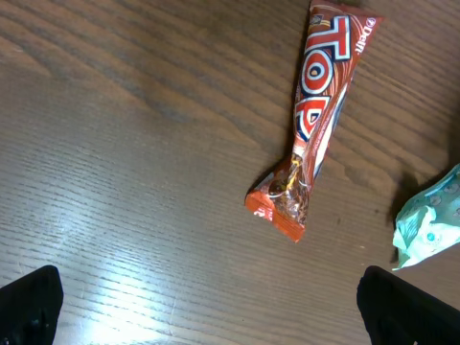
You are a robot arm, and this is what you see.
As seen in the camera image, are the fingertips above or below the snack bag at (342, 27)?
The fingertips appear below the snack bag at (342, 27) in the camera image.

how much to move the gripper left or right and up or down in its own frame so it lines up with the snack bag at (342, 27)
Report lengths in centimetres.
The sideways and vertical offset from the gripper's axis to the snack bag at (342, 27) is 9 centimetres right and 7 centimetres up.

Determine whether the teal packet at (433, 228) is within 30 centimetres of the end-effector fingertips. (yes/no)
Yes

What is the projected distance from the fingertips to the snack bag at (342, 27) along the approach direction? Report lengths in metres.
0.17 metres from the fingertips.

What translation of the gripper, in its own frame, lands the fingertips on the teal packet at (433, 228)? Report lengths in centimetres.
The gripper should go 18 centimetres right, 8 centimetres down and 14 centimetres forward.

